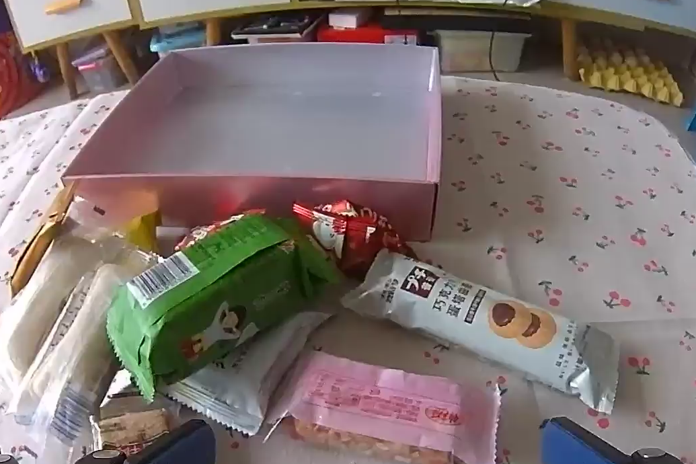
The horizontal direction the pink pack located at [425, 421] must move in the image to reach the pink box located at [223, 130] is left.
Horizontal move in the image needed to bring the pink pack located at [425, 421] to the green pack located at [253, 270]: left.
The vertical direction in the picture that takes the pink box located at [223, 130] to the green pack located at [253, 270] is down.
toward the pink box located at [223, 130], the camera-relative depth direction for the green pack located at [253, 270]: farther
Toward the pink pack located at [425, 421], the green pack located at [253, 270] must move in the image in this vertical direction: down.
